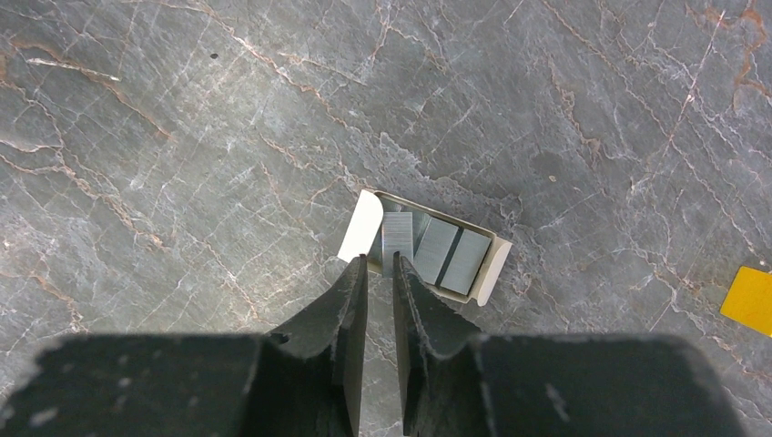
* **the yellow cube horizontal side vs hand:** Right.
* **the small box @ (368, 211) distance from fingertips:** 2 cm.
